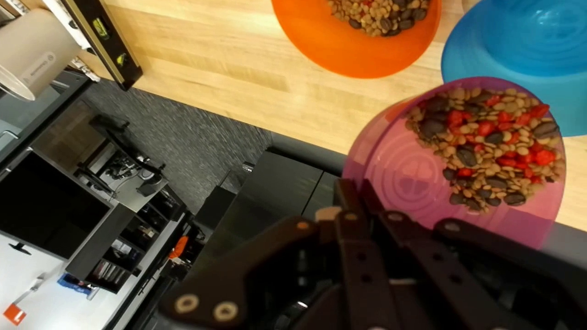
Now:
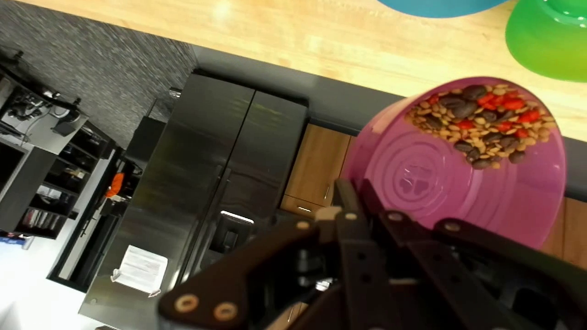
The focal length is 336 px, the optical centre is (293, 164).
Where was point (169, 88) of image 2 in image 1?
[243, 162]
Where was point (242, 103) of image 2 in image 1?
[309, 182]
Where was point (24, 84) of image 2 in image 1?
[123, 149]
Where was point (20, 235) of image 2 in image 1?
[88, 285]
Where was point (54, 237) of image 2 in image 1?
[115, 291]
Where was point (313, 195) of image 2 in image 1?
hidden
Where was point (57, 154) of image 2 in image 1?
[135, 212]
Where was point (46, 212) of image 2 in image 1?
[114, 266]
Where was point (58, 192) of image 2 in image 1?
[129, 248]
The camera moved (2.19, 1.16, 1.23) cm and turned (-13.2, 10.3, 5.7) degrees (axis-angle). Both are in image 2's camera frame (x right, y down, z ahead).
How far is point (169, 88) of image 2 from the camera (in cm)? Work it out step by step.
Match in image 1: (243, 162)
Lens distortion: small
Without the rotation = (243, 162) rotated by (13.2, -10.3, -5.7) degrees = (172, 90)
Disparity in x = 172 - 169 = 3 px, too small to triangulate
Estimated depth ≈ 313.2 cm
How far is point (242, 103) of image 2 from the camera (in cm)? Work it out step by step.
Match in image 1: (309, 182)
Lens distortion: small
Without the rotation = (309, 182) rotated by (13.2, -10.3, -5.7) degrees = (246, 105)
Disparity in x = 246 - 242 = 4 px, too small to triangulate
Estimated depth ≈ 243.4 cm
